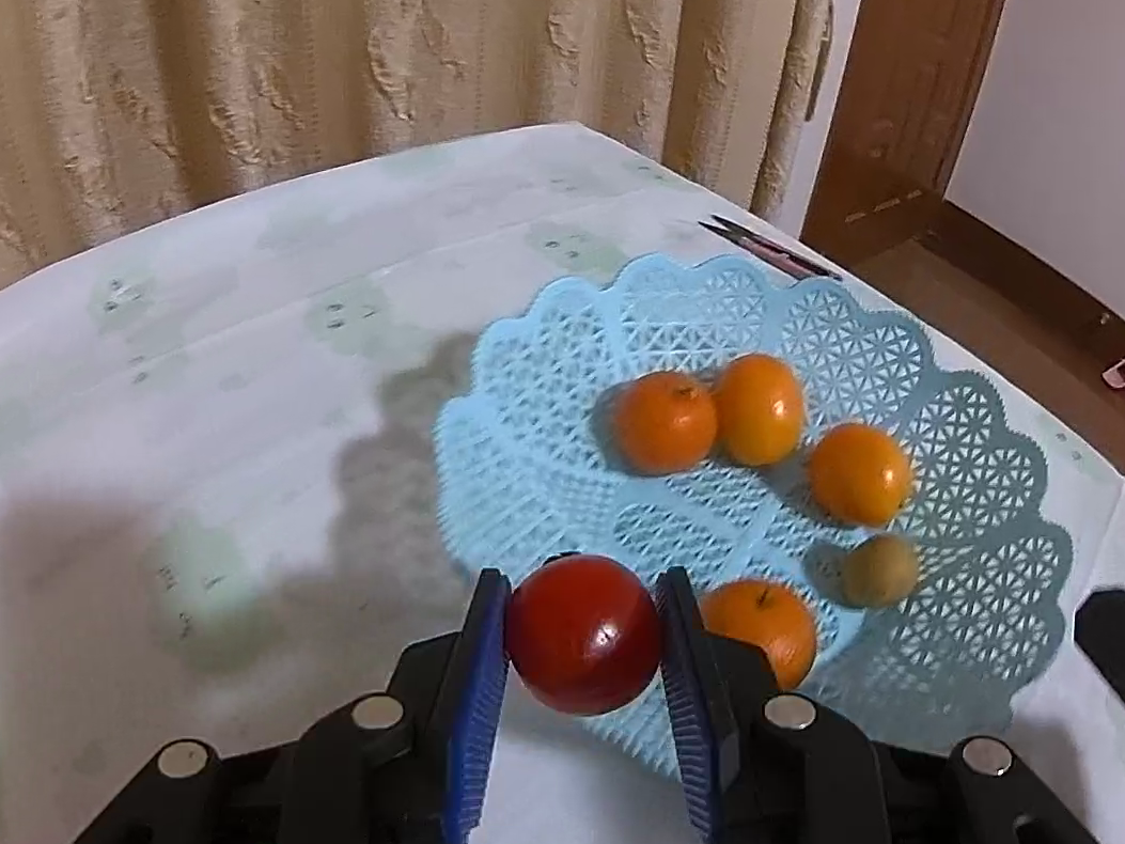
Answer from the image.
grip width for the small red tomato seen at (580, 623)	27 mm.
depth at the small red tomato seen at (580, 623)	105 mm.
